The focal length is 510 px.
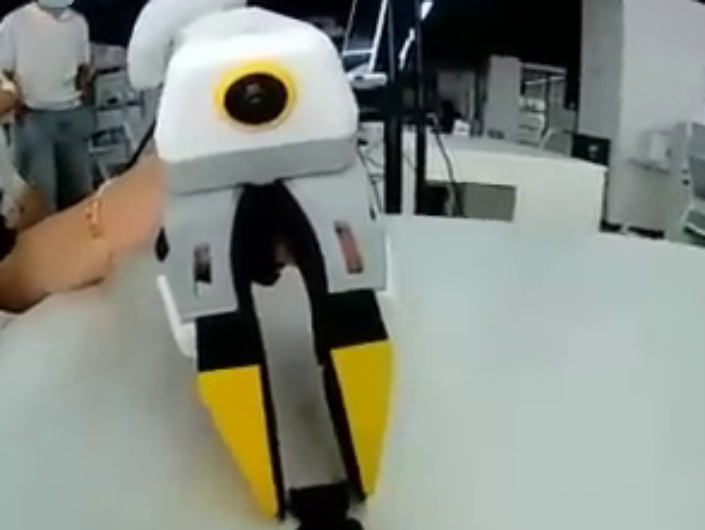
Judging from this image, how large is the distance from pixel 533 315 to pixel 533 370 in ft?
0.268

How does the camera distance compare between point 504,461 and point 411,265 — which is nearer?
point 504,461

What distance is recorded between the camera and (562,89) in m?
5.097

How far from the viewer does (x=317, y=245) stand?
180 millimetres

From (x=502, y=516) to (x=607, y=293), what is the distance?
0.282 meters

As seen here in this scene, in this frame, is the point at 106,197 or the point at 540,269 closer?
the point at 106,197

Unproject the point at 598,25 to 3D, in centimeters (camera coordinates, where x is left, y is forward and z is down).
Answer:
(-240.9, 425.9, -254.1)

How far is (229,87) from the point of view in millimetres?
154

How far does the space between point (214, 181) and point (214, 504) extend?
0.113 metres

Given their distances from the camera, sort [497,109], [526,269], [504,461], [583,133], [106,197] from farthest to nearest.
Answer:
[497,109], [583,133], [526,269], [106,197], [504,461]

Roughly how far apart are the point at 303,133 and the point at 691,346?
289mm

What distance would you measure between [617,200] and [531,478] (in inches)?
184.16

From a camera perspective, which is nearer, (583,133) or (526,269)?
(526,269)

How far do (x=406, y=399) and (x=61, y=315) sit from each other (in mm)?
256

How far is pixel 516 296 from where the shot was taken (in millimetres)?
359

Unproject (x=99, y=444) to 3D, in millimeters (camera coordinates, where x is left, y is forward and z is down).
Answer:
(107, 183, 71)

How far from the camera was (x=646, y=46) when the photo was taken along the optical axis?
3.765 meters

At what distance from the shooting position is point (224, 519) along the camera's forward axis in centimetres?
14.8

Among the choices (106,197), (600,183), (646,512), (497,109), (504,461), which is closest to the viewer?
(646,512)

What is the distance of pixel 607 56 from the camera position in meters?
4.124

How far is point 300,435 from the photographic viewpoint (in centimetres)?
19.6

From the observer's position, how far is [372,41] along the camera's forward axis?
0.782 metres

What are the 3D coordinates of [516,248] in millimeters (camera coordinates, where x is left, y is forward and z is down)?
(-165, 494, -21)
